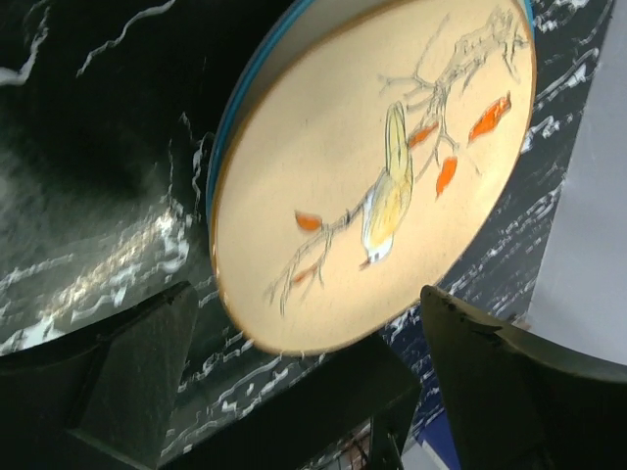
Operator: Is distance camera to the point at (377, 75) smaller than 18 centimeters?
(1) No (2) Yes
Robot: (2) Yes
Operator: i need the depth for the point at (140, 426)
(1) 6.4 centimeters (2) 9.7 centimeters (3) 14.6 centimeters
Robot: (2) 9.7 centimeters
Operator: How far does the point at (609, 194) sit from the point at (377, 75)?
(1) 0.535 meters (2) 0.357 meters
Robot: (2) 0.357 meters
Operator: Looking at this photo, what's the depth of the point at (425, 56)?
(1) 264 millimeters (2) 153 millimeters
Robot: (2) 153 millimeters
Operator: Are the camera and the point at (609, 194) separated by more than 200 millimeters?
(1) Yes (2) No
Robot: (1) Yes
